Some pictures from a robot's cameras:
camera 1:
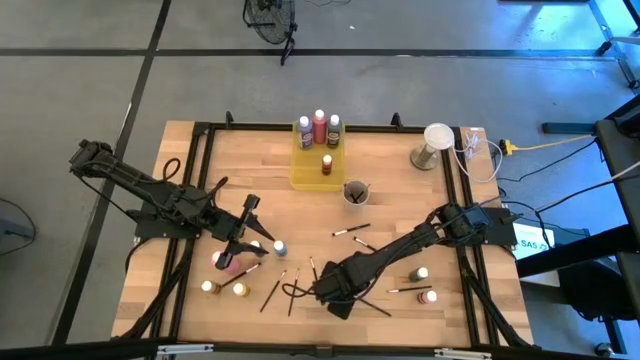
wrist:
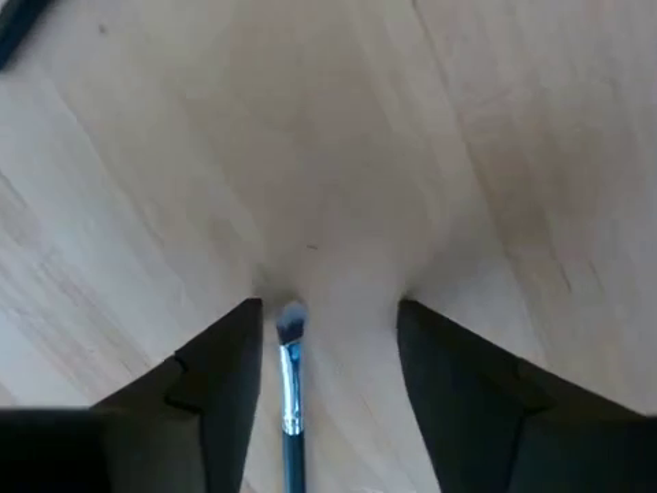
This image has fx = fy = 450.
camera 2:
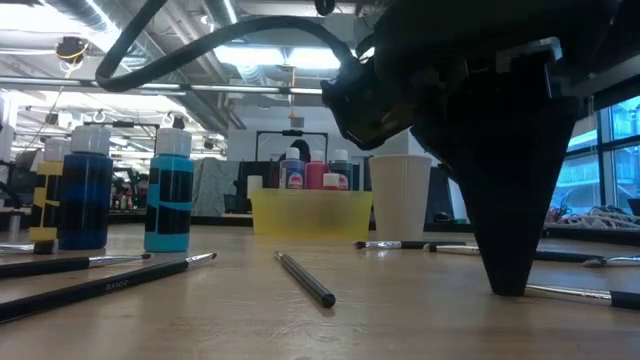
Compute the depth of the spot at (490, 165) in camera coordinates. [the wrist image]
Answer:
Depth: 3.4 inches.
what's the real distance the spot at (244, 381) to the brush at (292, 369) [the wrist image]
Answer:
Around 1.2 inches.
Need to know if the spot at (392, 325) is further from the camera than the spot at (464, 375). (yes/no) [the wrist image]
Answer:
Yes
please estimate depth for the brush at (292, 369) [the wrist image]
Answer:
Somewhere near 4.3 inches.
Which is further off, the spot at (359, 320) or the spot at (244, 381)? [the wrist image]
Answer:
The spot at (359, 320) is farther.
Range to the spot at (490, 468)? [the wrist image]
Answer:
2.7 inches from the camera.
